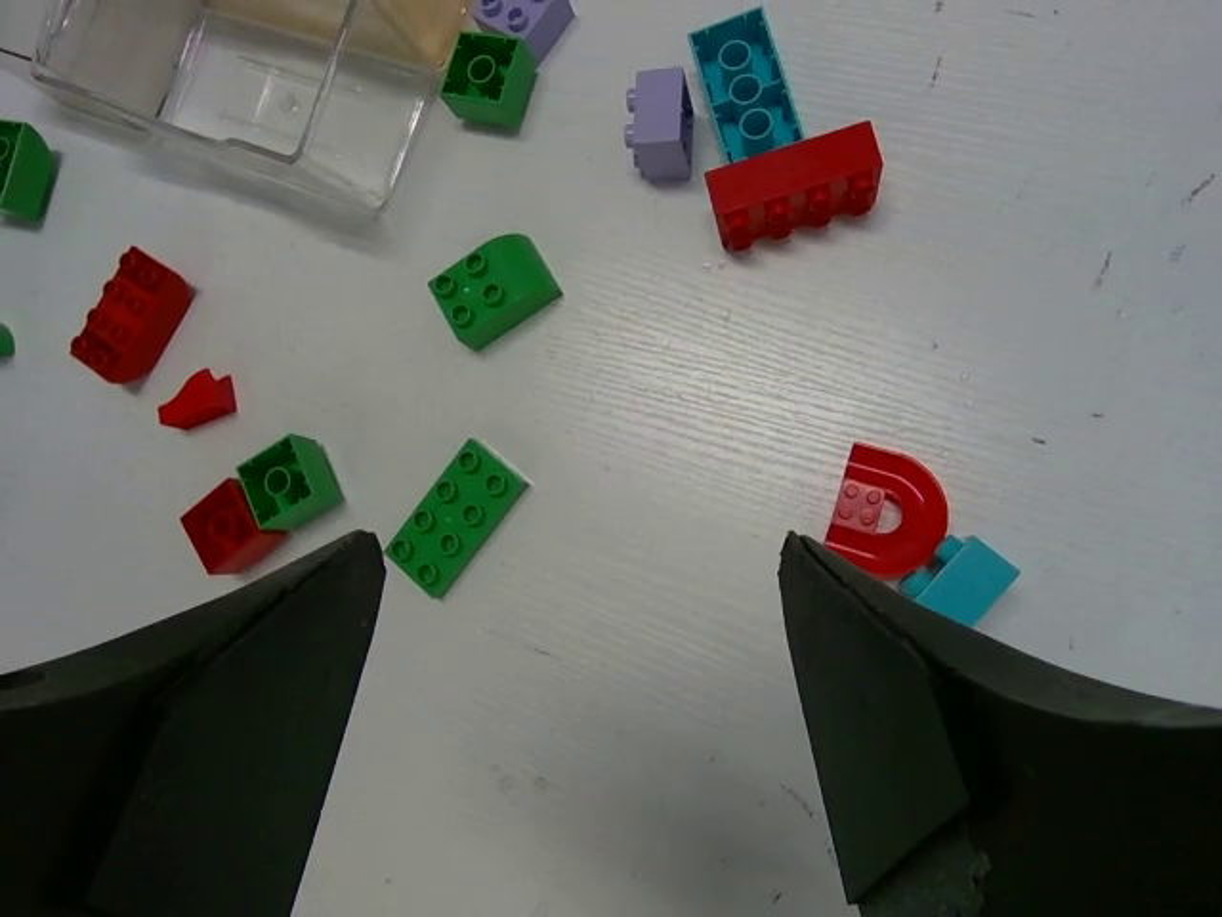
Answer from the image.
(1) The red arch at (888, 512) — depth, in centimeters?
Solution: about 28 centimeters
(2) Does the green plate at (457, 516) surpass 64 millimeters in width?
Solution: no
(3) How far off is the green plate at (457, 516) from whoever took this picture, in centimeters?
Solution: about 32 centimeters
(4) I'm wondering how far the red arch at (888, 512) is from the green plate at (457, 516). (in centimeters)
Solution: about 17 centimeters
